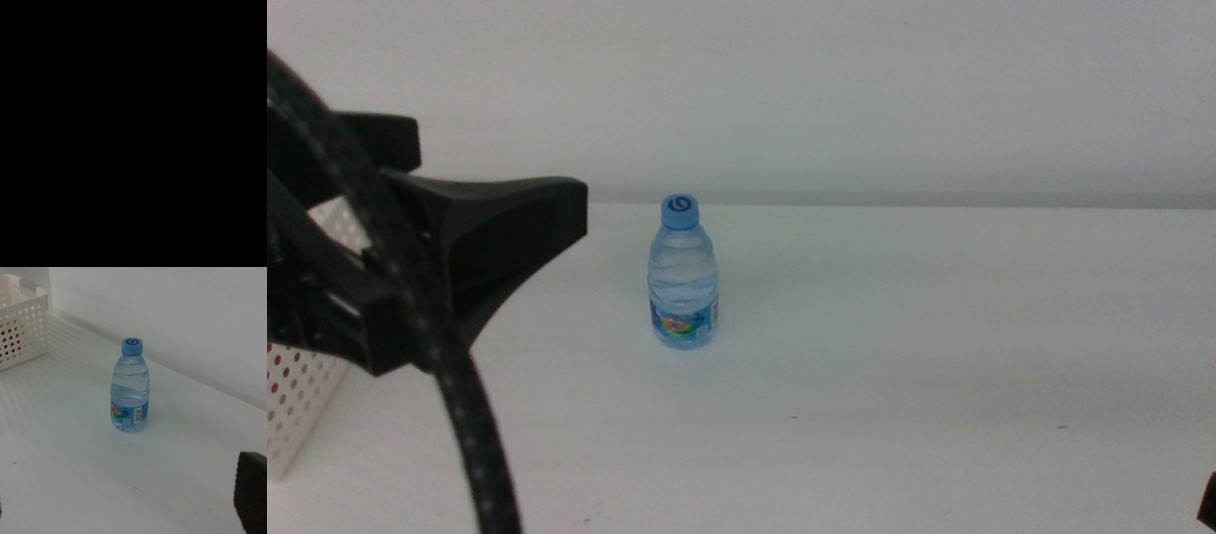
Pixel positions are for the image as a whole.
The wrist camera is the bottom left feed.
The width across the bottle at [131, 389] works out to 61 mm.
